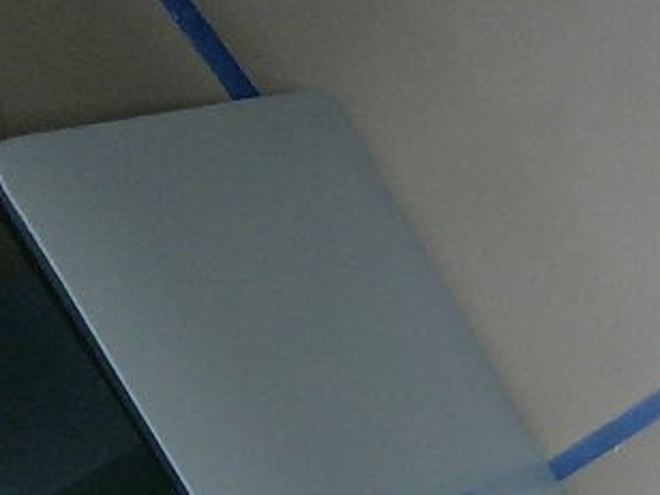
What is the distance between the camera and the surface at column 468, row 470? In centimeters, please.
31.4cm
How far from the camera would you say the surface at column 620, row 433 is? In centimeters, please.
38.6cm
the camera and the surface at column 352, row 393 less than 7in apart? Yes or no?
no
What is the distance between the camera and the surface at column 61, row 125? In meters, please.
0.409m
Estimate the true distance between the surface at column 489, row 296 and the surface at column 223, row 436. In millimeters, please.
200mm
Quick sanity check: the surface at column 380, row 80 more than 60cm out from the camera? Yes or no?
no
